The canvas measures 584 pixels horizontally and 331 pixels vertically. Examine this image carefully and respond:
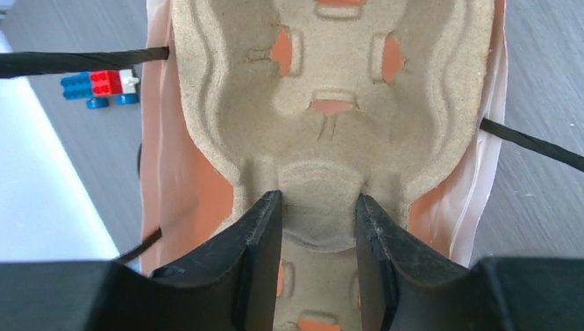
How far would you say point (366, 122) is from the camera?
16.0 cm

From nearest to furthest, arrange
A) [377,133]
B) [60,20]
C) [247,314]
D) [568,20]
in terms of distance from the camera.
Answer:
[247,314]
[377,133]
[568,20]
[60,20]

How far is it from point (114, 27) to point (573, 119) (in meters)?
0.566

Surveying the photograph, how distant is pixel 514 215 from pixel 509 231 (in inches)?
0.66

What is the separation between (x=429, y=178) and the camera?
13.2 cm

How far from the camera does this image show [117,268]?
35 millimetres

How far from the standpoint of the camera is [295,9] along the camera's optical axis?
15.6cm

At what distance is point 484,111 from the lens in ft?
0.406

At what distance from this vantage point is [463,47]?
4.52 inches

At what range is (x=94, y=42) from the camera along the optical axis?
0.569 m

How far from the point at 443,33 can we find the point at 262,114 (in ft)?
0.255

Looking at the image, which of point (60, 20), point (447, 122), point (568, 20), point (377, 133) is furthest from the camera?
point (60, 20)

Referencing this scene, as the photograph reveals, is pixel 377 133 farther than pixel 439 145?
Yes

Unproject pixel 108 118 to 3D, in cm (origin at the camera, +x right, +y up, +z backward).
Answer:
(-27.5, 7.0, -59.0)

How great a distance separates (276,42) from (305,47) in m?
0.013

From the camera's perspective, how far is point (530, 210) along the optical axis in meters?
0.337

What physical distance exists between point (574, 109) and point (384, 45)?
0.253m

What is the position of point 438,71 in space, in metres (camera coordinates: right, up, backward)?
(0.048, 0.031, -0.121)

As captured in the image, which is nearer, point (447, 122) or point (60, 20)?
point (447, 122)

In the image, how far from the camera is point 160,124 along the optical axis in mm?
157

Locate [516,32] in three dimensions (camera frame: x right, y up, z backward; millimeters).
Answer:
(197, 117, -312)

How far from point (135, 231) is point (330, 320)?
50.4cm

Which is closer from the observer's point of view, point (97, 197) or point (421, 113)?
point (421, 113)
